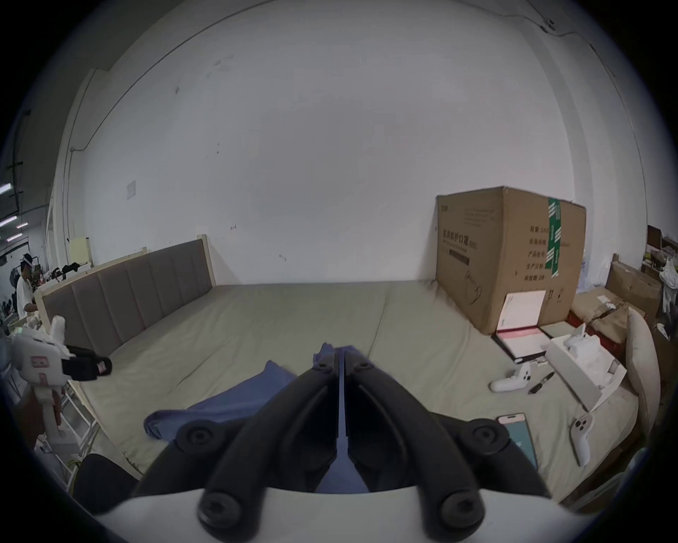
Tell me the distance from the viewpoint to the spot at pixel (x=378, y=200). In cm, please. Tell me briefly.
The camera is separated from the spot at pixel (x=378, y=200) by 103.7 cm.
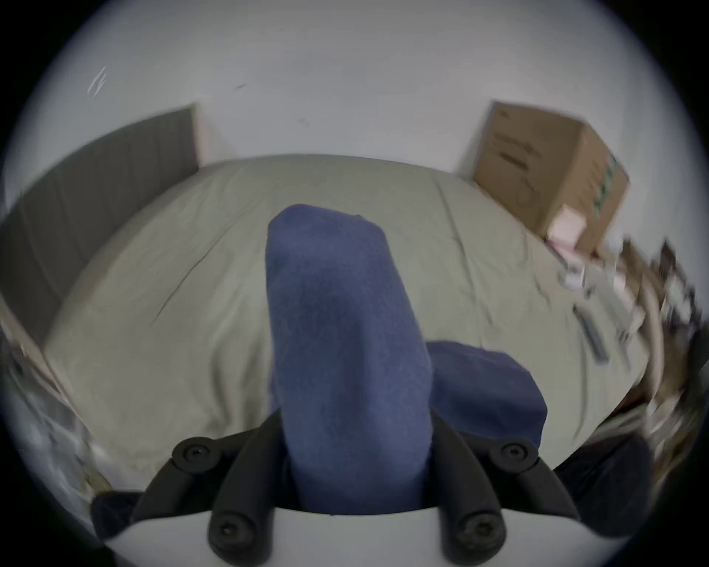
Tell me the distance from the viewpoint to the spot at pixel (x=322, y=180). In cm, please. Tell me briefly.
The camera is separated from the spot at pixel (x=322, y=180) by 59.8 cm.
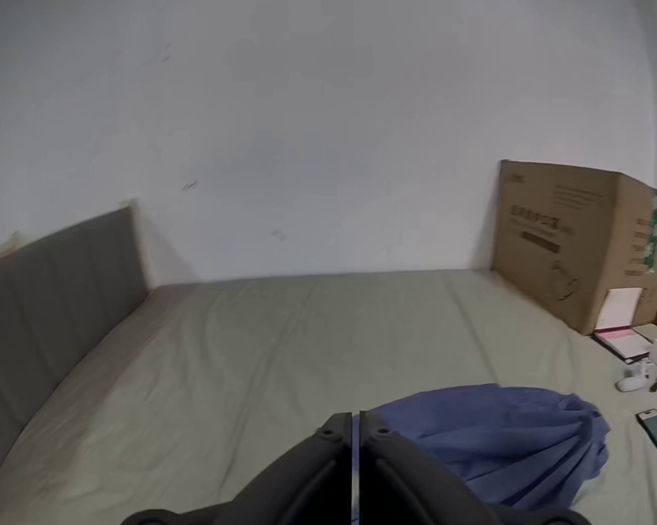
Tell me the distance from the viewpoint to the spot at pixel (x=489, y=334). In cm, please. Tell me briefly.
The camera is separated from the spot at pixel (x=489, y=334) by 66.9 cm.
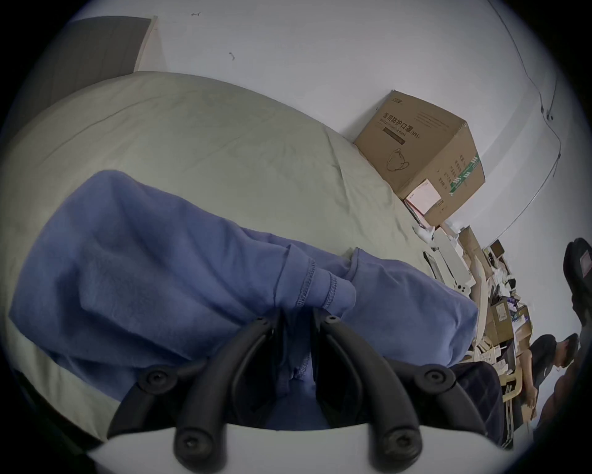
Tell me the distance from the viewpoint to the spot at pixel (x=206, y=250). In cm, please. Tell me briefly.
The camera is separated from the spot at pixel (x=206, y=250) by 11.5 cm.
